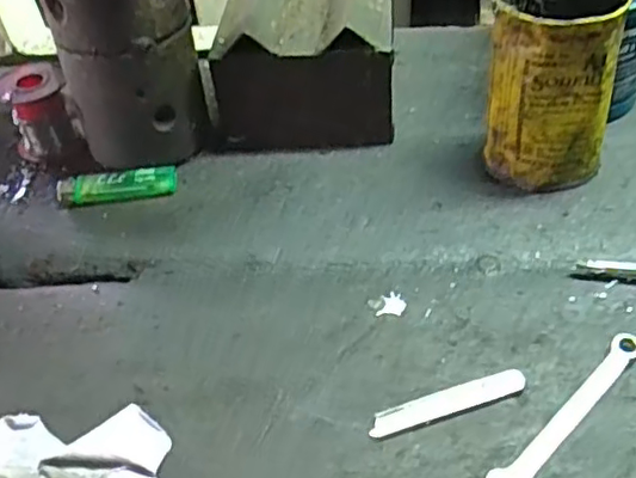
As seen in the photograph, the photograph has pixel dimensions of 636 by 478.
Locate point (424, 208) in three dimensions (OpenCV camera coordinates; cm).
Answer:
(6.7, -1.9, 45.0)

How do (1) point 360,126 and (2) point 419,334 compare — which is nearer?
(2) point 419,334

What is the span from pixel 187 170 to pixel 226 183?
3.4 centimetres

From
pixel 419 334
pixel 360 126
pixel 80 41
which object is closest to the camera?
pixel 419 334

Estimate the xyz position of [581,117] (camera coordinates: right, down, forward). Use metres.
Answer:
(0.153, -0.070, 0.416)

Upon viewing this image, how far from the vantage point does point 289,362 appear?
378mm

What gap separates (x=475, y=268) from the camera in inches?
16.08

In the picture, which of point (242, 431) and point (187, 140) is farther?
point (187, 140)

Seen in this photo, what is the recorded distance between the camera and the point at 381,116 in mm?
493

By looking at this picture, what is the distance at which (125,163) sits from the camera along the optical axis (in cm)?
49.4

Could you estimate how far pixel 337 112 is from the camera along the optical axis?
495mm

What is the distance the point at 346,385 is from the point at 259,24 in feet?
0.814

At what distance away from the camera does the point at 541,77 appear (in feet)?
1.320

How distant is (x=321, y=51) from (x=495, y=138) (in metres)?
0.124

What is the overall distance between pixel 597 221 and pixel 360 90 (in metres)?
0.173

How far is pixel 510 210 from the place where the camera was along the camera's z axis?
0.440 m

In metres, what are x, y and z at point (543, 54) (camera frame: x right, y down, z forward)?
(0.124, -0.101, 0.393)

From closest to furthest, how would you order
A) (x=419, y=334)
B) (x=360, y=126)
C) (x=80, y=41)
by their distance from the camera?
(x=419, y=334) → (x=80, y=41) → (x=360, y=126)

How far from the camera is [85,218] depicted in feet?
1.573

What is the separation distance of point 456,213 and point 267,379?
160 millimetres

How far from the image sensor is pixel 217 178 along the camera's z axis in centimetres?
49.4

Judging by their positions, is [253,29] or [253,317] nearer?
[253,317]

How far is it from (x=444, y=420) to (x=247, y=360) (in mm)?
110
